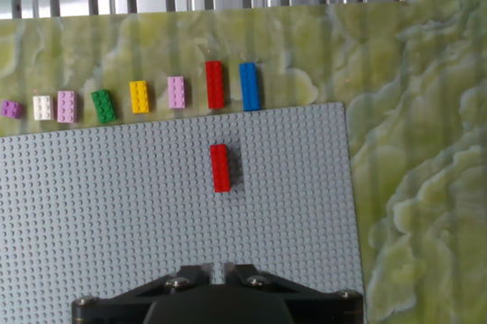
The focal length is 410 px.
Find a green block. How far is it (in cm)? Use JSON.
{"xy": [100, 95], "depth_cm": 41.3}
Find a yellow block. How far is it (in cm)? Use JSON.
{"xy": [138, 86], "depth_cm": 41.4}
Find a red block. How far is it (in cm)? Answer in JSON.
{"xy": [218, 149], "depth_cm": 40.8}
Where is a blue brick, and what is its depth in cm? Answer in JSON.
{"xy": [251, 94], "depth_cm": 42.0}
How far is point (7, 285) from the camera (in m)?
0.415
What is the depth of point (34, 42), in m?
0.421
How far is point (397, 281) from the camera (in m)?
0.427
